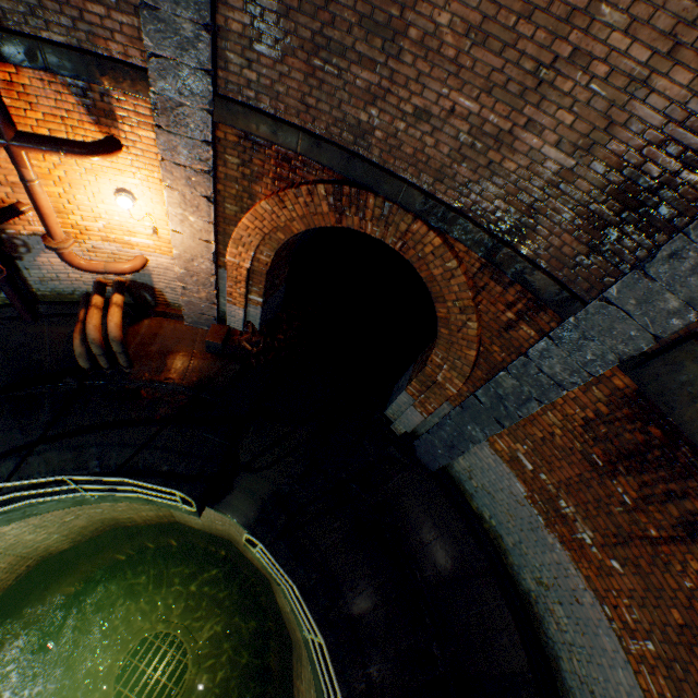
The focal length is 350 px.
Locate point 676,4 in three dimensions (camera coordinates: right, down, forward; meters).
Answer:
(2.32, -2.44, 2.47)

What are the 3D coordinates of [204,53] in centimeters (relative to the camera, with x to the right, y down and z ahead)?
(-149, -305, 361)

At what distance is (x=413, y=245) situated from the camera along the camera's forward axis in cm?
460

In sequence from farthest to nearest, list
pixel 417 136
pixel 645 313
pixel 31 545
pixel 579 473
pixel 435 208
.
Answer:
pixel 31 545 → pixel 579 473 → pixel 435 208 → pixel 417 136 → pixel 645 313

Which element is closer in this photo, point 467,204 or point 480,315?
point 467,204

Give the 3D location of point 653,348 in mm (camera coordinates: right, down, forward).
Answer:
(3113, -6, 3564)

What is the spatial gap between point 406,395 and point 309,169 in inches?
169

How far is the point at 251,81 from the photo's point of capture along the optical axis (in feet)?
12.8

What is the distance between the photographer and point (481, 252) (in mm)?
4191

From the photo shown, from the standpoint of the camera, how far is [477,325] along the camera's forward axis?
15.6 ft

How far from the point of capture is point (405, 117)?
3756 mm

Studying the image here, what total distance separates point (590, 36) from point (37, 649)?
63.6ft

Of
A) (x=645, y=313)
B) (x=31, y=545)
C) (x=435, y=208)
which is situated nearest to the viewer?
(x=645, y=313)

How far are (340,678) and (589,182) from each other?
727cm

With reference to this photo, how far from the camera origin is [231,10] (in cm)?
346

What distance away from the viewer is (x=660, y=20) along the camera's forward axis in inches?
100

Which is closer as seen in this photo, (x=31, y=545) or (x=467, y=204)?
(x=467, y=204)

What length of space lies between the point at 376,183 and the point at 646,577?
5.78m

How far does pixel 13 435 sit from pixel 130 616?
38.1ft

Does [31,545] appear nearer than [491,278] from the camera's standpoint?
No

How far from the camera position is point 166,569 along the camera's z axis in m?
13.9

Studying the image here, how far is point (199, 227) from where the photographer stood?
533cm

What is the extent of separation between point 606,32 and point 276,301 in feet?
20.3
